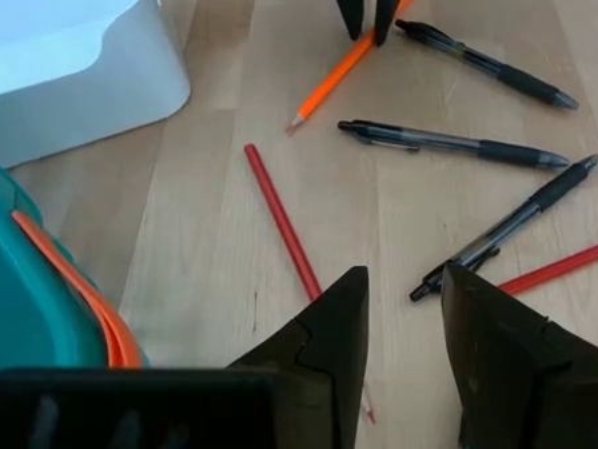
- If someone looks at this photo as it is, which side, right or left, should they search for the teal basket seen at (15, 321)?
= left
- To group a napkin with the teal basket seen at (15, 321), which side of the photo, left or right, should it be placed on?
= left
